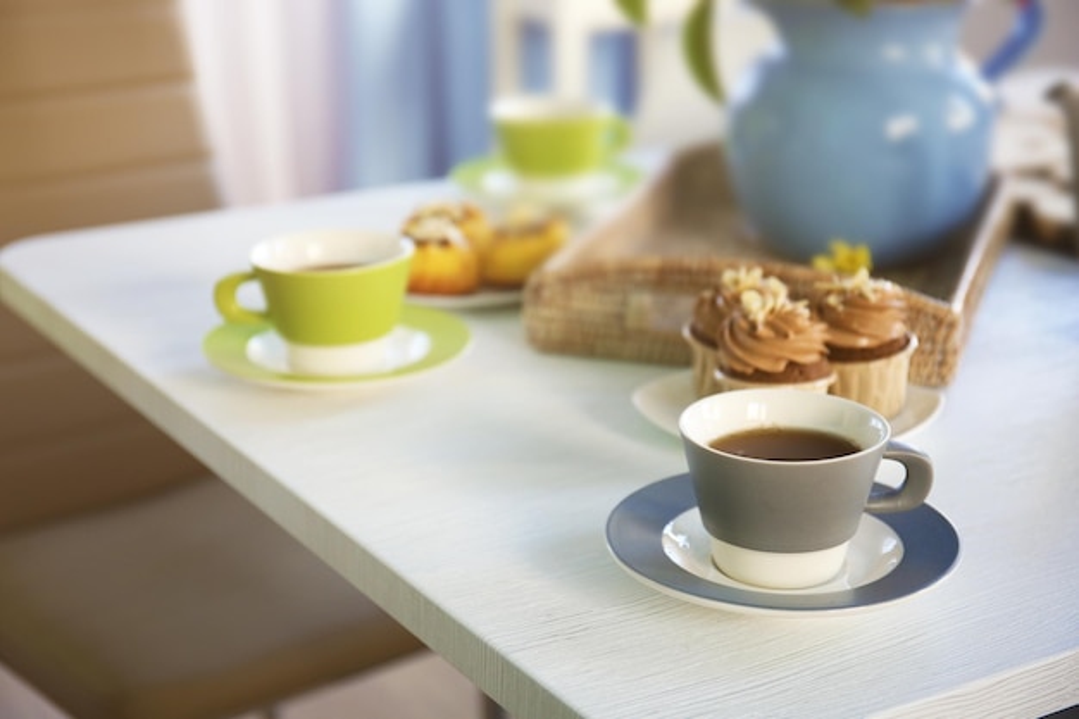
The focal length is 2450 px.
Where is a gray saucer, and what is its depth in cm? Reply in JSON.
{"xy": [693, 578], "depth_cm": 110.3}
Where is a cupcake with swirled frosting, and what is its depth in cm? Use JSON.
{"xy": [867, 340], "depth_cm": 125.9}
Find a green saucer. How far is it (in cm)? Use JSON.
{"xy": [405, 347], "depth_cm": 139.6}
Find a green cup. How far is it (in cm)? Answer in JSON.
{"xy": [324, 295], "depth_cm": 133.9}
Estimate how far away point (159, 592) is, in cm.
156.5
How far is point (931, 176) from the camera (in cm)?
150.9
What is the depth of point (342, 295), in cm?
134.2
